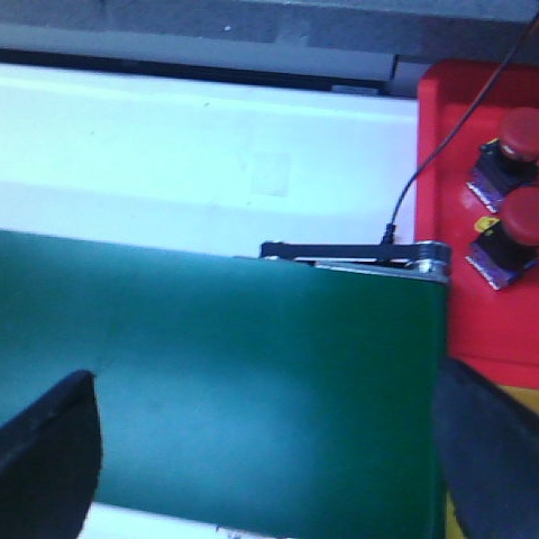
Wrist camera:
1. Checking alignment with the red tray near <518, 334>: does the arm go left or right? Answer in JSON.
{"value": "right"}
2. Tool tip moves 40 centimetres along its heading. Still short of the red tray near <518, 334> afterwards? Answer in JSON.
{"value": false}
